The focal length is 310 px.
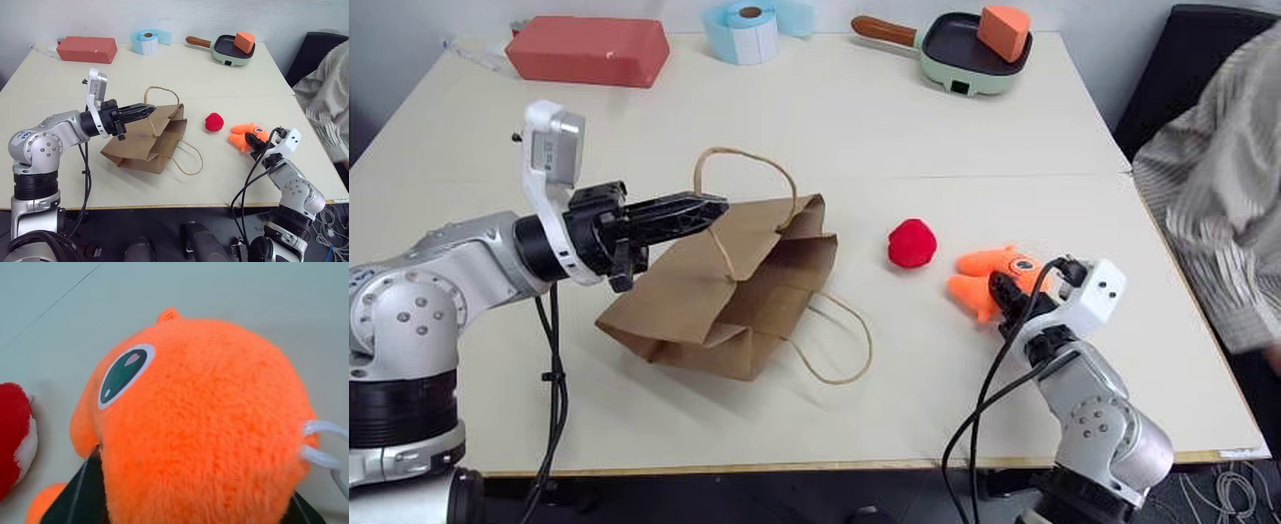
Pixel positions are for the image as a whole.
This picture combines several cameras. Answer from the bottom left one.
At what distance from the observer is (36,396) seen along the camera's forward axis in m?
0.216

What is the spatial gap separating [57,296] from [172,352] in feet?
0.883

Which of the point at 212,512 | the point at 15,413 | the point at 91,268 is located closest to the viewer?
the point at 212,512

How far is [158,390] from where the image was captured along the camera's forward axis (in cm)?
6.6

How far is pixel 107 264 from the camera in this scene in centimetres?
28.1

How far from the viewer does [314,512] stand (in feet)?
0.227

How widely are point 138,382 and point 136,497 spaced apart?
26mm

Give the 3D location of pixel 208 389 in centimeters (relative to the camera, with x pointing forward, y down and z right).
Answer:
(6.3, -0.1, 0.7)

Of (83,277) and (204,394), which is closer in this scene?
(204,394)

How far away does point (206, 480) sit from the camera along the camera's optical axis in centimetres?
5.4

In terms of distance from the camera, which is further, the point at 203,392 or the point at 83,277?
the point at 83,277

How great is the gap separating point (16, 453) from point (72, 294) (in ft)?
0.597

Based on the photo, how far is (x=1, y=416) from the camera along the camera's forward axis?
157mm

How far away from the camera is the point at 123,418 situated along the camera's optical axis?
65 millimetres

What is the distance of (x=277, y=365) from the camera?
0.070 metres

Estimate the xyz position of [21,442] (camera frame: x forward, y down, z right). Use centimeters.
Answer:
(15.6, 2.6, -8.0)

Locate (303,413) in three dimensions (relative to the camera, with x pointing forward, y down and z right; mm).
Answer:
(64, 4, 26)

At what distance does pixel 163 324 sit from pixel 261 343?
0.102ft

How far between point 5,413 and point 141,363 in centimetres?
11.7

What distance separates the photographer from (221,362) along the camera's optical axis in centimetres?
6.8

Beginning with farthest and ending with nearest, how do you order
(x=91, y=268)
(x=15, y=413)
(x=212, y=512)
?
(x=91, y=268)
(x=15, y=413)
(x=212, y=512)

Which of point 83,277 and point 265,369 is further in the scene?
point 83,277
